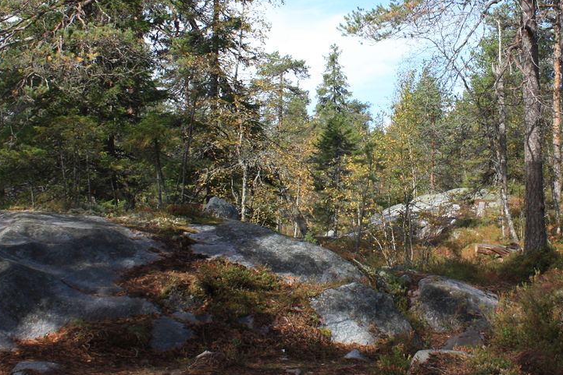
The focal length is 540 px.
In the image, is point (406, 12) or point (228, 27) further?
point (228, 27)

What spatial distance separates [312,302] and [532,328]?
3.47m

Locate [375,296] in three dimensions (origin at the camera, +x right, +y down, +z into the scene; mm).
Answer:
(1676, 1869, 9473)

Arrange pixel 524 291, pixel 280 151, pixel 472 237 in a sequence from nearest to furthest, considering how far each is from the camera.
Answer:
pixel 524 291
pixel 280 151
pixel 472 237

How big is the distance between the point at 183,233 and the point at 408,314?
4.48 meters

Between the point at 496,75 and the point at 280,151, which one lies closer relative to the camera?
the point at 496,75

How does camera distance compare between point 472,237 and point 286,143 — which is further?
point 472,237

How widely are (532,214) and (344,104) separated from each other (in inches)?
1665

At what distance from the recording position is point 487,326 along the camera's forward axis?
9404mm

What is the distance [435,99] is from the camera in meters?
21.7

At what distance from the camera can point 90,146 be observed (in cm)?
1515

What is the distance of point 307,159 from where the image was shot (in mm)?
25743

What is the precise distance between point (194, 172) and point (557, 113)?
44.3 feet

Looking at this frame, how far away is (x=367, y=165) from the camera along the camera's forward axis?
22.9 metres

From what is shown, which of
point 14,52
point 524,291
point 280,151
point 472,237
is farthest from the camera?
point 472,237

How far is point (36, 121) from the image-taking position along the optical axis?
16.5 metres

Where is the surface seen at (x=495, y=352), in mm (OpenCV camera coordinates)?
(3022, 2312, 7495)

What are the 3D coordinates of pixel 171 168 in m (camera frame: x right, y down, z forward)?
(-4.12, -0.85, 22.33)

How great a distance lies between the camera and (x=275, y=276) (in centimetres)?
978

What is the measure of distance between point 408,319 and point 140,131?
9847mm

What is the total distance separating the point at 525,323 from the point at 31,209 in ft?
33.1

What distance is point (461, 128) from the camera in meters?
31.2

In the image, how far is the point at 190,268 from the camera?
9.58 m
